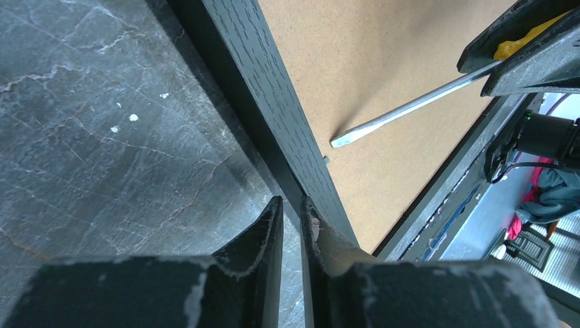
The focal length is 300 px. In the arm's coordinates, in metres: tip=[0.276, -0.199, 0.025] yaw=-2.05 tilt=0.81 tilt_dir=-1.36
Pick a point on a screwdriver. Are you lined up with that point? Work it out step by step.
Screwdriver: pixel (508, 47)
Going straight down, the gripper lands at: (268, 188)
Error right in the picture ≈ 0.093 m
Error up in the picture ≈ 0.072 m
Picture right, in the arm's axes = (cos(yaw), sin(yaw)) = (cos(-2.05), sin(-2.05)) = (-0.461, -0.887)
Picture up, in the arm's axes = (-sin(yaw), cos(yaw)) = (0.887, -0.461)
Move = error right × picture right + error up × picture up = 0.093 × (-0.461, -0.887) + 0.072 × (0.887, -0.461) = (0.021, -0.116) m
New position = tip + move = (0.276, -0.199) + (0.021, -0.116) = (0.297, -0.315) m
Distance to move = √(0.021² + (-0.116)²) = 0.118 m
Lined up (within 0.02 m)? 0.118 ≥ 0.02, so no
